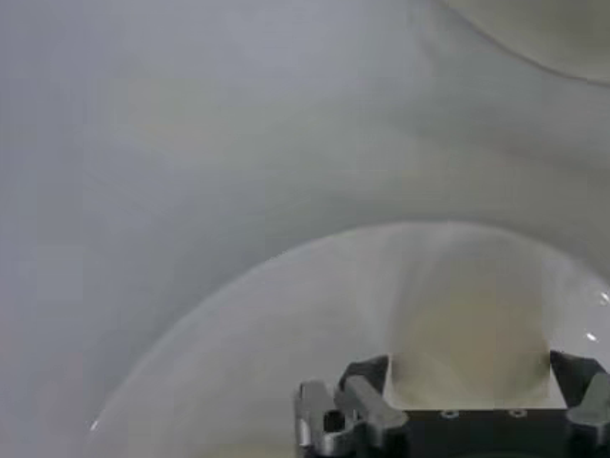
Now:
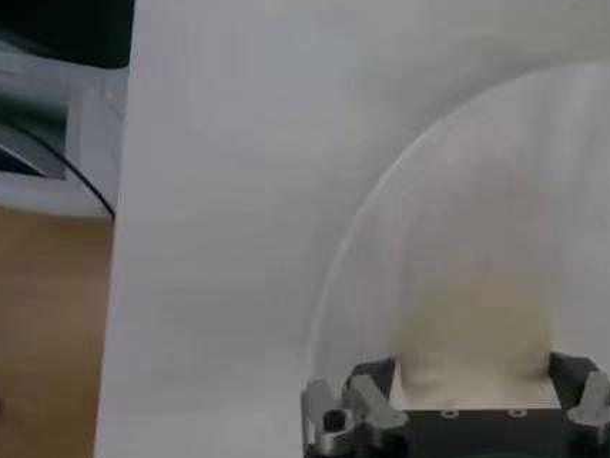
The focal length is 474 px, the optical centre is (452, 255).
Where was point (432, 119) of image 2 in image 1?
[250, 258]
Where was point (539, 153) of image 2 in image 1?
[359, 304]
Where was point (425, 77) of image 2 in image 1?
[245, 214]
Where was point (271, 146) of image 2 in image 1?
[56, 281]
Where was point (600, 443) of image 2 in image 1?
on the gripper
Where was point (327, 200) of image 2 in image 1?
[118, 342]
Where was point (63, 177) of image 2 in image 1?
out of view
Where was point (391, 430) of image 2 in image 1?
on the gripper
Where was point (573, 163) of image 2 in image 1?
[399, 314]
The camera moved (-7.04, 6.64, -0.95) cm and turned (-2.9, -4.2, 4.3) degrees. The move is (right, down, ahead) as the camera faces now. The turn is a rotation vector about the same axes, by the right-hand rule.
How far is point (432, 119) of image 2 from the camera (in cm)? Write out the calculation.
Match in image 1: (250, 258)
Lens distortion: small
Corrected for the turn = (250, 258) rotated by (2.9, 4.2, -4.3) degrees = (290, 248)
Disparity in x = 290 − 432 = -142 px
Pixels from centre = 290 − 452 = -162 px
Depth = (focal length × move right − pixels from centre × move ahead) / disparity = (474 × (-7.04) − (-162) × (-0.95)) / (-142) = (-3336.96 − 153.9) / (-142) = -3490.86 / (-142) = 24.6 cm
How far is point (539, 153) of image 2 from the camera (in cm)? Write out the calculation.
Match in image 1: (359, 304)
Lens distortion: small
Corrected for the turn = (359, 304) rotated by (2.9, 4.2, -4.3) degrees = (398, 285)
Disparity in x = 398 − 539 = -141 px
Pixels from centre = 398 − 452 = -54 px
Depth = (focal length × move right − pixels from centre × move ahead) / disparity = (474 × (-7.04) − (-54) × (-0.95)) / (-141) = (-3336.96 − 51.3) / (-141) = -3388.26 / (-141) = 24.0 cm
